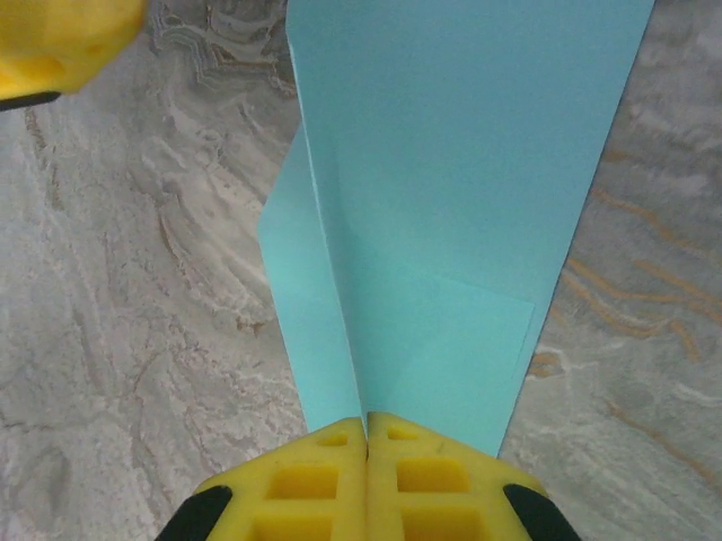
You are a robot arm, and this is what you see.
Q1. Judging from the image, how far is the surface at (483,196) from the surface at (548,388)?
A1. approx. 51 millimetres

Q2. Estimate the distance that separates the surface at (91,337) and the surface at (336,240).
A2. approx. 118 millimetres

Q3. Which object has the greater depth, the surface at (91,337) or the surface at (483,196)?
A3. the surface at (91,337)

